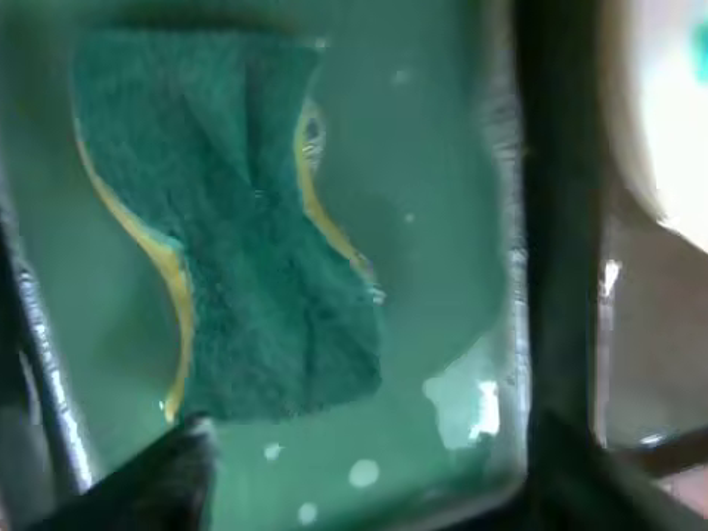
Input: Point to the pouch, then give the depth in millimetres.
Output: I can't find the pouch in this picture.
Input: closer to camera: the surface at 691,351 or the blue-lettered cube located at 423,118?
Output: This image doesn't seem to have a blue-lettered cube in it.
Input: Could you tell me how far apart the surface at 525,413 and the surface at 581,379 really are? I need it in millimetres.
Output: 31mm or so.
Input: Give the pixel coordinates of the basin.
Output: 468,266
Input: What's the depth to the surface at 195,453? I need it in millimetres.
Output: Its depth is about 87mm.
